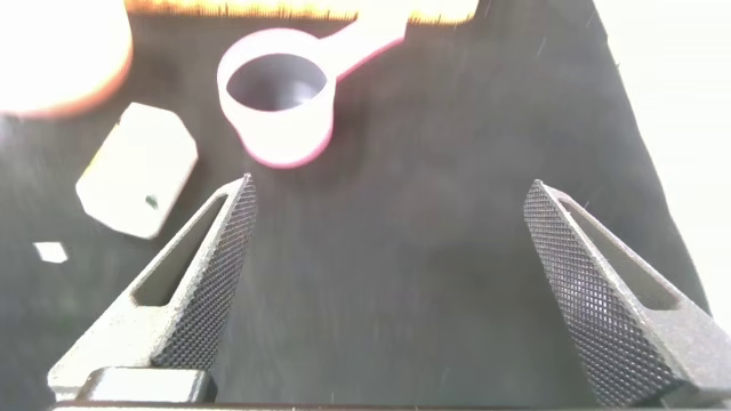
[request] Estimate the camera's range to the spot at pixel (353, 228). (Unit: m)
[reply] 0.295 metres
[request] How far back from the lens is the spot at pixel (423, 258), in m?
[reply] 0.285 metres
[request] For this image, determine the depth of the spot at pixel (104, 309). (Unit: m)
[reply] 0.265 metres
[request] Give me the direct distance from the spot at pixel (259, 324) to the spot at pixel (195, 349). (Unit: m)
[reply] 0.186 metres
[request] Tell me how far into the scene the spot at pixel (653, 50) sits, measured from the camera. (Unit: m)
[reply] 0.380 metres
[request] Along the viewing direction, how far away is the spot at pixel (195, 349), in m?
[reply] 0.086 metres
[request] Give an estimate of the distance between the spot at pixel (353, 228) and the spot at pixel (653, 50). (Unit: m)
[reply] 0.368 metres
